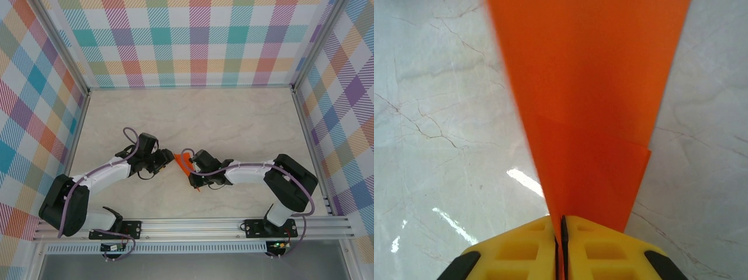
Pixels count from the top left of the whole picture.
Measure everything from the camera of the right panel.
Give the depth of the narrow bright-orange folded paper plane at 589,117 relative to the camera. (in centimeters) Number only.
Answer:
9.5
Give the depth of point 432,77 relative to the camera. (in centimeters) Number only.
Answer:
12.8
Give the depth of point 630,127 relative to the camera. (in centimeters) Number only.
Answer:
8.8
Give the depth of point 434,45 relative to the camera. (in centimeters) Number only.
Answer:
12.6
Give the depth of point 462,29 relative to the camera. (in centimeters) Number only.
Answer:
11.7
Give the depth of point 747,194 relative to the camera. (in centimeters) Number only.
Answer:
7.5
